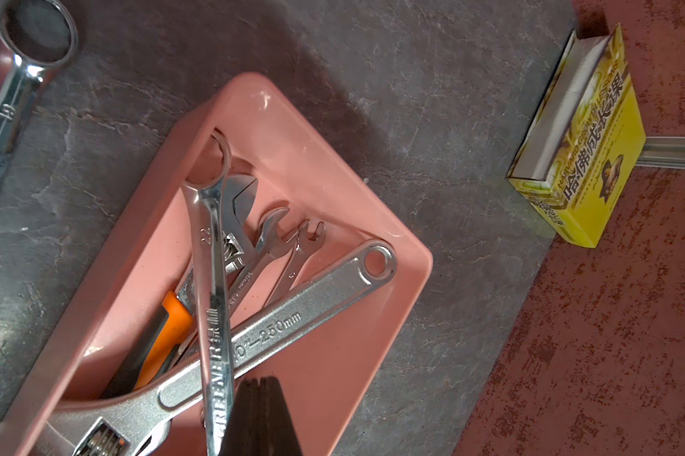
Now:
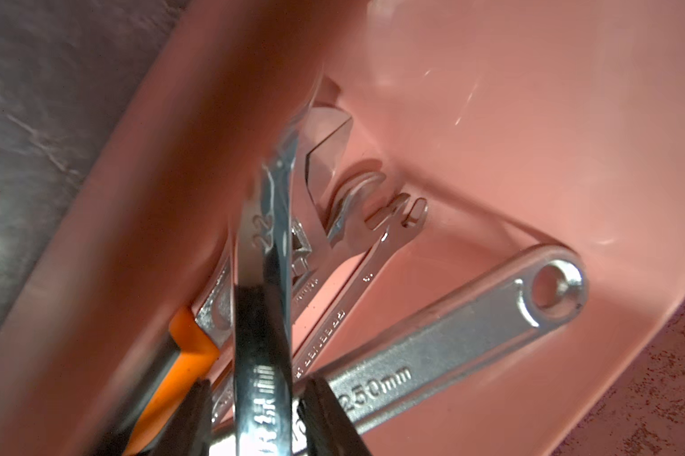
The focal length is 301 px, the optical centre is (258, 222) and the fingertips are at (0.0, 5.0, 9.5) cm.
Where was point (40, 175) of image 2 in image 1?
[96, 217]
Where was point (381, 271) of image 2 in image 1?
[301, 271]
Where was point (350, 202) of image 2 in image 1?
[266, 224]
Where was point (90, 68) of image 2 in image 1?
[122, 166]
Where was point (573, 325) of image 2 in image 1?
[393, 283]
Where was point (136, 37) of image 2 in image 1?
[143, 150]
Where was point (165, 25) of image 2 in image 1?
[157, 144]
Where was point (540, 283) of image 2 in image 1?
[370, 260]
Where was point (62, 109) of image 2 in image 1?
[108, 185]
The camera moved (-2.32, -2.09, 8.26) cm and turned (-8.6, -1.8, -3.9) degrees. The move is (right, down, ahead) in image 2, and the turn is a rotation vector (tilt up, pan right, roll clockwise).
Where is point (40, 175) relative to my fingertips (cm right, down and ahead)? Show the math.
Same point in image 1: (96, 217)
Lens distortion: small
Corrected for the turn = (96, 217) rotated by (8.6, 1.8, 3.9) degrees = (108, 161)
Shift in x = 108 − 40 = 68 px
Pixels from centre = 108 − 258 = -150 px
Depth = (focal length × move right − pixels from centre × move ahead) ÷ shift = (301 × (-2.32) − (-150) × 8.26) ÷ 68 = (-698.32 − (-1239)) ÷ 68 = 540.68 ÷ 68 = 8.0 cm
Right of the camera = (x − centre x) × depth ÷ focal length = (40 − 258) × 8.0 ÷ 301 = -5.8 cm
Down from the camera = (y − centre y) × depth ÷ focal length = (175 − 222) × 8.0 ÷ 301 = -1.2 cm
Offset = (right, down, depth) − fingertips = (-5.8, -1.2, 8.0) − (0.0, 5.0, 9.5) = (-5.8, -6.2, -1.5) cm
Between the fingers? no
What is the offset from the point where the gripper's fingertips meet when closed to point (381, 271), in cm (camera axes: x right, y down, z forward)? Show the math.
Same point in image 1: (301, 271)
Lens distortion: small
Corrected for the turn = (301, 271) rotated by (8.6, 1.8, 3.9) degrees = (308, 229)
Shift in x = 308 − 381 = -73 px
Pixels from centre = 308 − 258 = 50 px
Depth = (focal length × move right − pixels from centre × move ahead) ÷ shift = (301 × (-2.32) − 50 × 8.26) ÷ (-73) = (-698.32 − 413) ÷ (-73) = -1111.32 ÷ (-73) = 15.2 cm
Right of the camera = (x − centre x) × depth ÷ focal length = (381 − 258) × 15.2 ÷ 301 = 6.2 cm
Down from the camera = (y − centre y) × depth ÷ focal length = (271 − 222) × 15.2 ÷ 301 = 2.5 cm
Offset = (right, down, depth) − fingertips = (6.2, 2.5, 15.2) − (0.0, 5.0, 9.5) = (6.2, -2.5, 5.7) cm
Between the fingers? no
